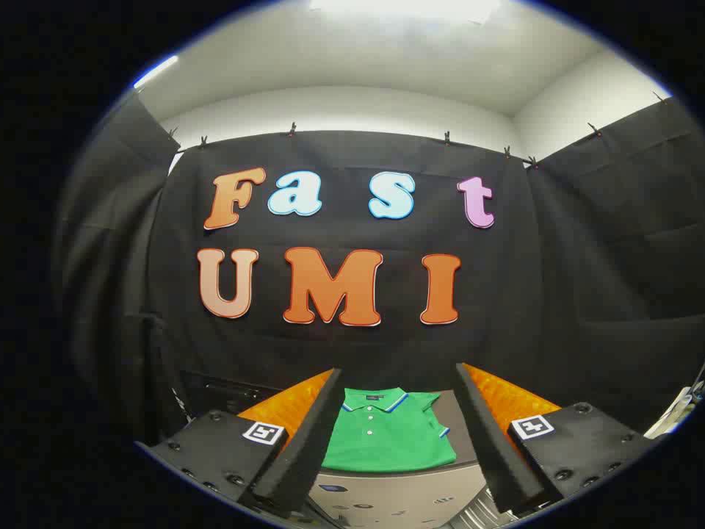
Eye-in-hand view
Do you think the black cloth wall at (582, 294) or the spot at pixel (479, 232) is closer to the camera?
[A] the spot at pixel (479, 232) [B] the black cloth wall at (582, 294)
[B] the black cloth wall at (582, 294)
Do you think the spot at pixel (554, 342) or the spot at pixel (539, 302) is closer to the camera?
[A] the spot at pixel (554, 342) [B] the spot at pixel (539, 302)
[A] the spot at pixel (554, 342)
Do you think the spot at pixel (324, 117) or the spot at pixel (262, 314) is closer to the camera?
[A] the spot at pixel (262, 314) [B] the spot at pixel (324, 117)
[A] the spot at pixel (262, 314)
Checking: how far is the spot at pixel (274, 309) from my camera right now?
[A] 98 centimeters [B] 152 centimeters
[A] 98 centimeters
From the camera's point of view, is the spot at pixel (478, 358) more than 200 centimeters away?
[A] Yes [B] No
[B] No
Could you work out the distance between the black cloth wall at (582, 294) and the spot at pixel (539, 302)?
[A] 47 centimeters [B] 30 centimeters [C] 19 centimeters
[B] 30 centimeters
How far apart are the spot at pixel (324, 117) and the spot at pixel (479, 232) in real space, point to point?
[A] 70 centimeters [B] 154 centimeters
[B] 154 centimeters
